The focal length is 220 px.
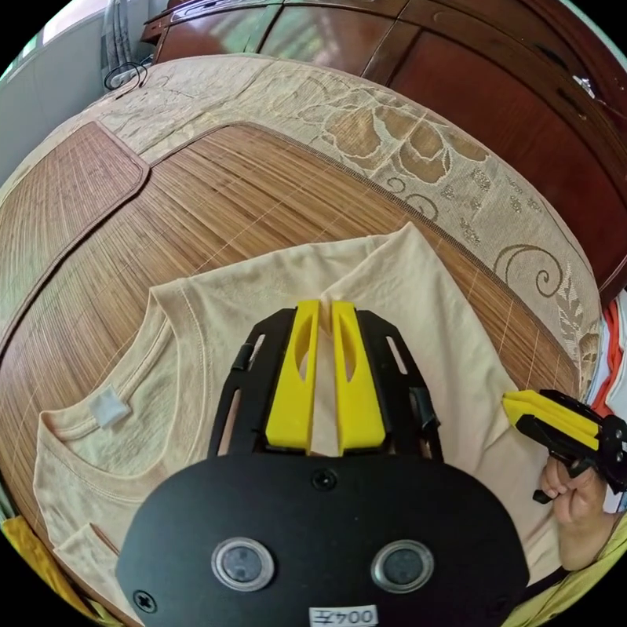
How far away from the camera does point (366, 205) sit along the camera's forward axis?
0.962 ft

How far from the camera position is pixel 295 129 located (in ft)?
1.091

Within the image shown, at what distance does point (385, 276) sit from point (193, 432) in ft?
0.841

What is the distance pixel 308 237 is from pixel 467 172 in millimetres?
315

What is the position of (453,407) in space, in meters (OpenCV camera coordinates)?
(0.149, 0.103, 0.197)

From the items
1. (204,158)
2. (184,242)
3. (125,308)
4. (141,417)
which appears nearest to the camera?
(141,417)

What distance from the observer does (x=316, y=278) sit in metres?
0.234

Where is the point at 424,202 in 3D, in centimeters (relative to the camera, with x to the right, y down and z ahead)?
(18.1, -18.1, 30.7)

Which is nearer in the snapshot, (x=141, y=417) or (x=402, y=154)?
(x=141, y=417)

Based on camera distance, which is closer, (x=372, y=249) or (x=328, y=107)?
(x=372, y=249)

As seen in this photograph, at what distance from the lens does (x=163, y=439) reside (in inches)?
6.46

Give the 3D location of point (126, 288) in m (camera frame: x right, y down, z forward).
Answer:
(-0.221, -0.027, 0.207)

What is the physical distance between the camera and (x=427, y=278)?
240 mm

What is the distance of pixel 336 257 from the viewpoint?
9.59 inches

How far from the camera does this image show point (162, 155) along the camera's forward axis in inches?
11.31

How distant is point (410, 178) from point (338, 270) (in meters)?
0.235

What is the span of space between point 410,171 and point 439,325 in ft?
0.881

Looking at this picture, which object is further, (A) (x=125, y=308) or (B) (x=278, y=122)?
(B) (x=278, y=122)

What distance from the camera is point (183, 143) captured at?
303mm

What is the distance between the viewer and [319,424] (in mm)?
188

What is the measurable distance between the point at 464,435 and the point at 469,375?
6.9 centimetres

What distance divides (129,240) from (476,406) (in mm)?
479

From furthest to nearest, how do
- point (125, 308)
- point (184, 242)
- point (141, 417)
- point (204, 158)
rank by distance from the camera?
1. point (204, 158)
2. point (184, 242)
3. point (125, 308)
4. point (141, 417)
